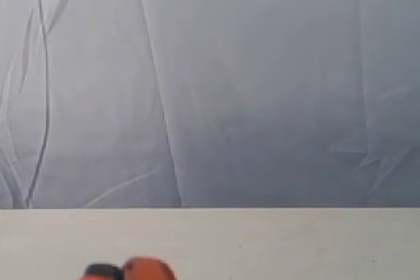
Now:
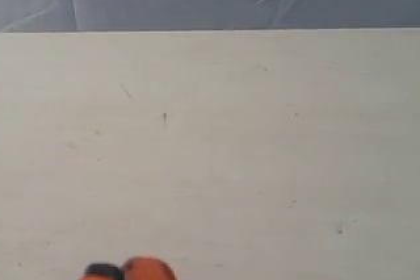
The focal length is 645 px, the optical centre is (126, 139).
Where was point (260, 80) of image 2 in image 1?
[369, 276]
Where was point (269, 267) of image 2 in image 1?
out of view
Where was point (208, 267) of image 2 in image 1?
out of view
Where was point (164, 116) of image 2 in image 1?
out of view
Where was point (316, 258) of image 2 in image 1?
out of view
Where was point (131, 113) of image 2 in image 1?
out of view
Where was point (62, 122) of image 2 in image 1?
out of view
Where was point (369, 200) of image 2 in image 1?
out of view
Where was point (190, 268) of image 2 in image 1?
out of view
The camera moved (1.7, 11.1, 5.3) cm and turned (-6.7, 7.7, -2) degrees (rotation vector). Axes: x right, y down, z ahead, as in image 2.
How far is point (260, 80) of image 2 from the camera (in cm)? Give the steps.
Same point in image 1: (369, 276)
Lens distortion: small
With the camera's turn undone = (369, 276) rotated by (6.7, -7.7, 2) degrees = (268, 201)
Shift in y = 201 − 80 = 121 px
Pixels from centre = 201 − 139 = 62 px
Depth = (focal length × move down − pixels from centre × move ahead) ÷ shift = (645 × 11.1 − 62 × 5.3) ÷ 121 = (7159.5 − 328.6) ÷ 121 = 6830.9 ÷ 121 = 56.5 cm
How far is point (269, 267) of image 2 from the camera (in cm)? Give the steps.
Same point in image 1: out of view, so can't triangulate
Estimated depth ≈ 37.6 cm
